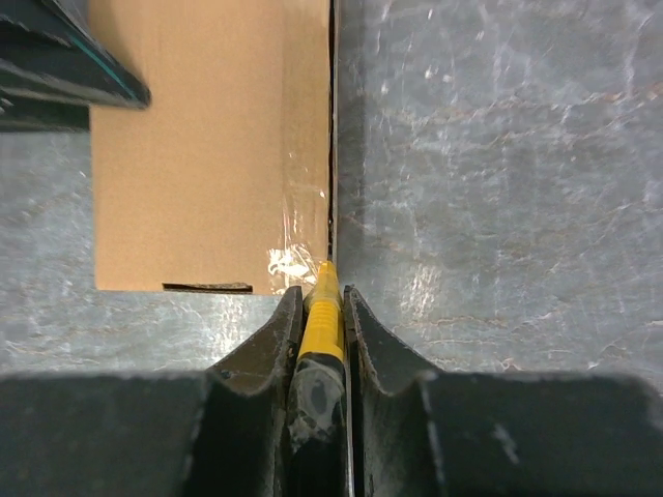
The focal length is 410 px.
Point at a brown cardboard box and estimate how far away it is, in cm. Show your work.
Location: (212, 196)
Edge pixels: (92, 147), (329, 145)
Size in pixels = sqrt((329 - 92)^2 + (147 - 145)^2) = 237 px
Actual size: about 12.9 cm
Depth = focal length * actual size / size in pixels = 410 * 12.9 / 237 = 22.3 cm
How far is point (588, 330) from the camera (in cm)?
22.7
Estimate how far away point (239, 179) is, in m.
0.209
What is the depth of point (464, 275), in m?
0.232
